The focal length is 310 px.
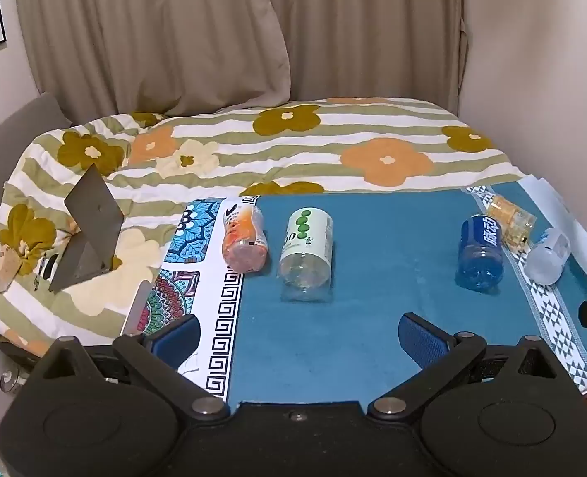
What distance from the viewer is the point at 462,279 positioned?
356 millimetres

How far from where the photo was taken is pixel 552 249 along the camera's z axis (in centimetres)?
31.2

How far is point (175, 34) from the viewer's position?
3.711ft

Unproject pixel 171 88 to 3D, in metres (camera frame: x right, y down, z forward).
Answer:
(-0.644, -0.792, 1.401)

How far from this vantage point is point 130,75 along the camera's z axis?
125.1 cm

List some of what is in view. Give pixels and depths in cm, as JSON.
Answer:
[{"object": "blue cloth", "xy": [367, 249], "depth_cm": 42.7}, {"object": "grey folded stand", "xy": [85, 231], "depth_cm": 60.8}, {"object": "patterned mat", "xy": [205, 274], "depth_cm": 41.9}, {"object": "frosted white cup", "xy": [549, 255], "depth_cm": 31.2}, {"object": "blue cup", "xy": [480, 252], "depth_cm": 32.9}, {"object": "white-and-green cup", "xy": [307, 251], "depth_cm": 34.9}]

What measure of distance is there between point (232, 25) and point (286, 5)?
10.07 inches

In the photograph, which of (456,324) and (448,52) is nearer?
(456,324)

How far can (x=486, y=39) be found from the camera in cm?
94.3

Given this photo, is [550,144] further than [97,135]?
No

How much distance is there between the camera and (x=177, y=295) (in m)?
0.395

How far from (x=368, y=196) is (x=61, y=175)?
1.104 metres

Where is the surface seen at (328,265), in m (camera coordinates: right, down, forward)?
(0.040, 0.032, 0.358)

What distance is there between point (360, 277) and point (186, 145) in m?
0.992

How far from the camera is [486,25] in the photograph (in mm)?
904

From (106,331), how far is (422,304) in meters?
0.675

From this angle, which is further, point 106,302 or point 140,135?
point 140,135

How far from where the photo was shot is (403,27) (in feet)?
3.848
